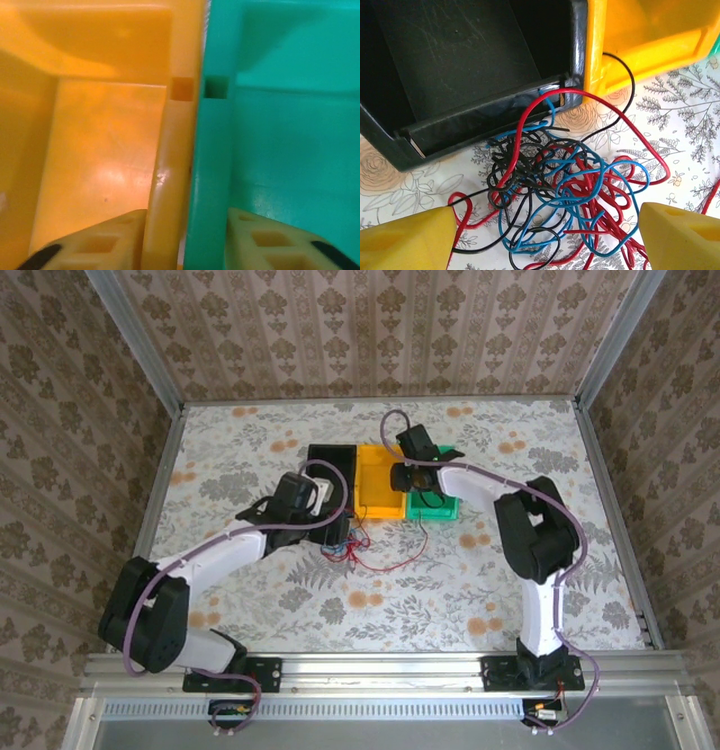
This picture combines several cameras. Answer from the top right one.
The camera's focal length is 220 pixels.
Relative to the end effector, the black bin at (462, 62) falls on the left.
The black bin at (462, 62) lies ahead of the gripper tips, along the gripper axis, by 10.5 centimeters.
